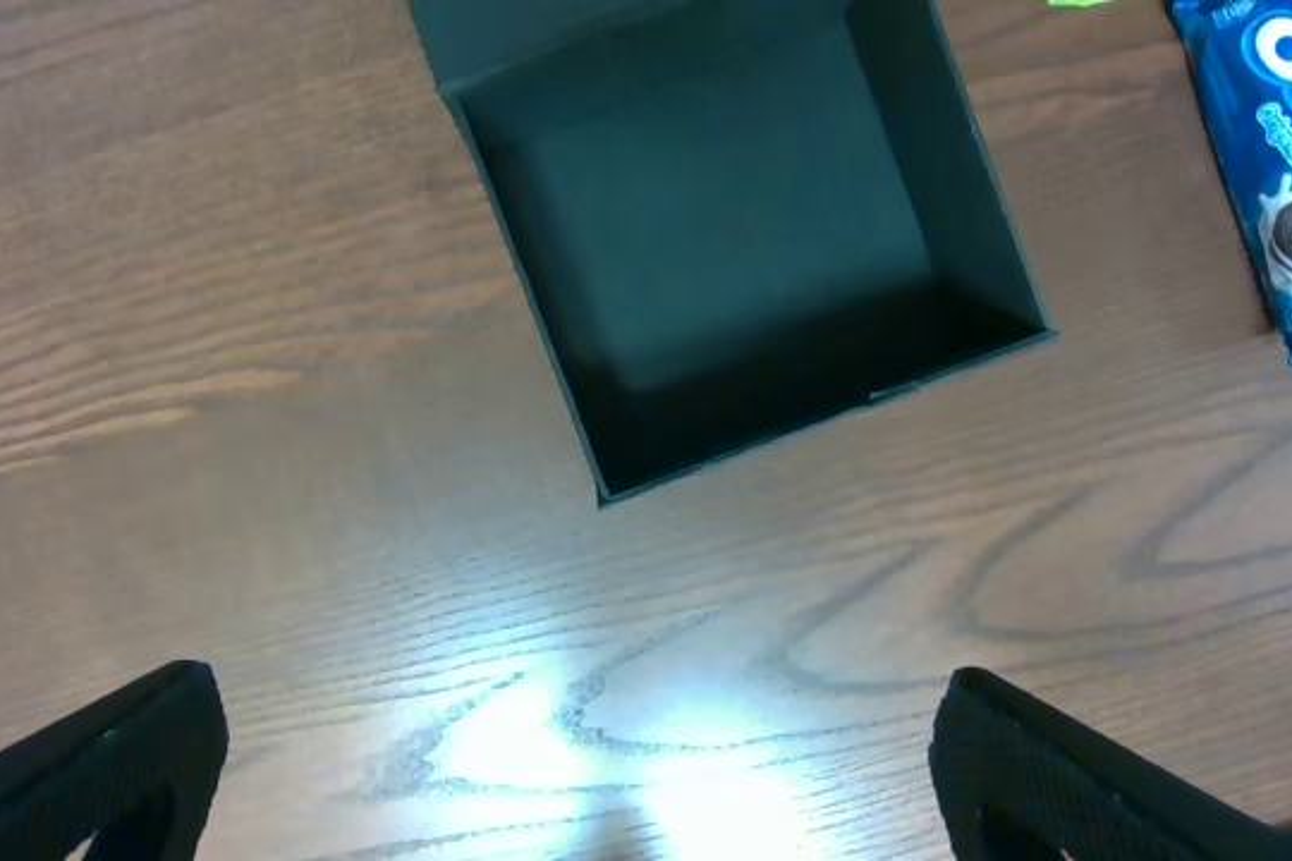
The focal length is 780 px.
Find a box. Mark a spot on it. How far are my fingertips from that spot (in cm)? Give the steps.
Where the fingertips would meet: pixel (565, 706), depth ≈ 9.5 cm
Box: pixel (728, 154), depth ≈ 38.9 cm
Forward = object depth - fingertip depth = 38.9 - 9.5 = 29.4 cm
Right of the fingertips ≈ 7.9 cm
Down from the fingertips ≈ -17.2 cm
Distance = √(forward² + right² + down²) = √(29.4² + 7.9² + (-17.2)²) = 35.0 cm
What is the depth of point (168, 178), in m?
0.396
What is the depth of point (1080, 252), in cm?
38.7
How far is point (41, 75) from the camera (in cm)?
39.5
